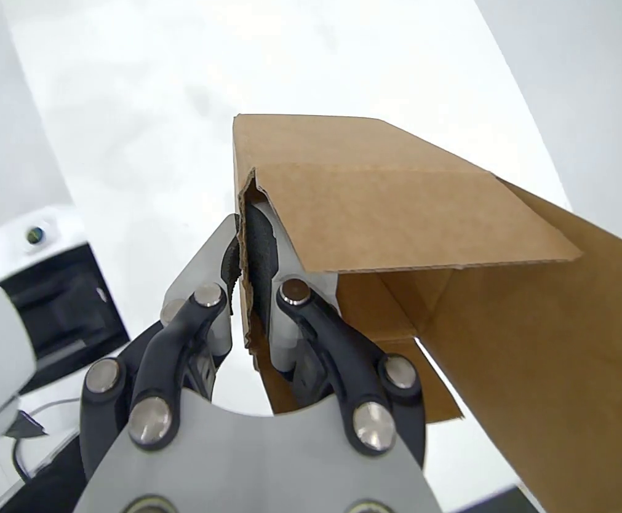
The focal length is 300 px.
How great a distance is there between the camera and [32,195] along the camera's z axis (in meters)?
1.034

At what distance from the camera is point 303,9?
0.346m

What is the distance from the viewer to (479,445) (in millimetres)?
428

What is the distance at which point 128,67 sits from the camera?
1.095 ft

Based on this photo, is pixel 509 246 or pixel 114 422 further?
pixel 509 246

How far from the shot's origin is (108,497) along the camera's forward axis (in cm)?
4.8

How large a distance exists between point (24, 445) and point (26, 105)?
140.1 cm

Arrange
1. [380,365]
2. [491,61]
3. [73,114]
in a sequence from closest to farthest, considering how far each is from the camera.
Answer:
[380,365] → [73,114] → [491,61]

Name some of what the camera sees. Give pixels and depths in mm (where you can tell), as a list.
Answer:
- white table (181, 29): 334 mm
- brown carton (533, 350)

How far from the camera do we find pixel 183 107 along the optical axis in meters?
0.349

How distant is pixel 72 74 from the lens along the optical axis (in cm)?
32.6

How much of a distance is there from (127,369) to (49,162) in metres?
1.464

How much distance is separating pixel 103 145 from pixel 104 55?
0.124 metres

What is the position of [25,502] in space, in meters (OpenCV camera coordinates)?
(-0.514, 0.459, 0.473)

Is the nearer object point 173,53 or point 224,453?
point 224,453

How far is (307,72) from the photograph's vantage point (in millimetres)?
357

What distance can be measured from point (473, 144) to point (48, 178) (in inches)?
57.38

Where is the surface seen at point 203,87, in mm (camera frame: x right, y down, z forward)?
(-141, -219, 348)
